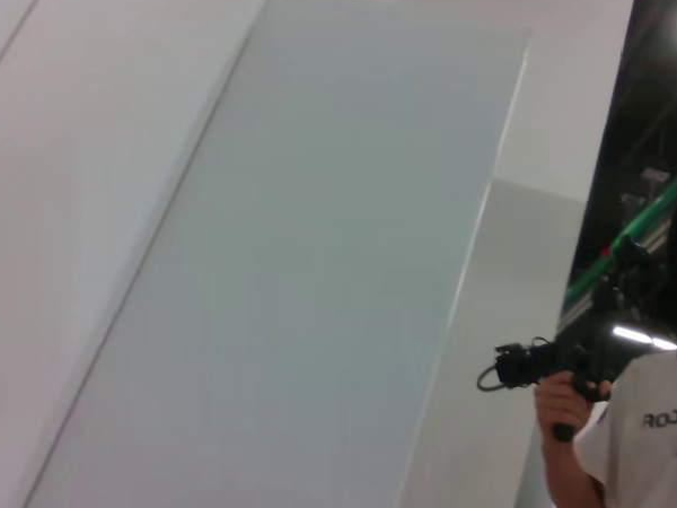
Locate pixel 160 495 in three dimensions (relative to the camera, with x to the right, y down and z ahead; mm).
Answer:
(-196, 266, 758)

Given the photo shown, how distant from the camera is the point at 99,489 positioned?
0.757 meters

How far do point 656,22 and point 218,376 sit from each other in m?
3.149

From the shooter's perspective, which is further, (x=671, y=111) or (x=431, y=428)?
(x=671, y=111)

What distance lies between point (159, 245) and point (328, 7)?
429mm

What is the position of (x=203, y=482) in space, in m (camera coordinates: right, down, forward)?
(-0.150, 0.254, 0.764)

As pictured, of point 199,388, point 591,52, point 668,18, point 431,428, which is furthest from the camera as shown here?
point 668,18

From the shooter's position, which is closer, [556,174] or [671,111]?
[556,174]

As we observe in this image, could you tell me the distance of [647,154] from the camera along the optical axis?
4001 mm

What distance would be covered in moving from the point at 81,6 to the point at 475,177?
0.531 meters

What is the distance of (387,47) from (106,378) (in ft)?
1.909

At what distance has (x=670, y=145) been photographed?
383.4 centimetres

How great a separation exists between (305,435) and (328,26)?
0.569 m

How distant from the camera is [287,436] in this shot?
78.6 cm

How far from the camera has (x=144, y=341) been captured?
32.09 inches

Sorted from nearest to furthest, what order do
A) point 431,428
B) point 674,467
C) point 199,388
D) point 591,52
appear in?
point 199,388
point 674,467
point 431,428
point 591,52

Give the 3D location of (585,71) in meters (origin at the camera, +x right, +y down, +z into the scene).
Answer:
(0.707, -0.524, 2.010)

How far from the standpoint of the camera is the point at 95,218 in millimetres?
715

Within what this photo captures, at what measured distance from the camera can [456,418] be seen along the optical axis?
1.710 m

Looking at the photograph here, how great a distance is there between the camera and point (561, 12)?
206.0 cm

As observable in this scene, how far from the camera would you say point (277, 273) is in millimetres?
851

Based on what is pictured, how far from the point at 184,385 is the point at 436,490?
104.3cm

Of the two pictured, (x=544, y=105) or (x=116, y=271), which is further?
(x=544, y=105)
